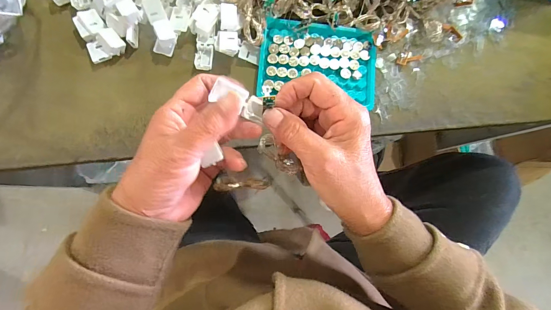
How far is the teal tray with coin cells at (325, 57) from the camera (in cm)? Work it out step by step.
Edges: (259, 56), (375, 70)
Actual span ≈ 13.1 cm
Span in pixels = √((375 − 259)² + (70 − 56)²) = 117 px
Focal length ≈ 300 px
Distance from the camera = focal length × actual span / span in pixels = 300 × 13.1 / 117 = 33.6 cm
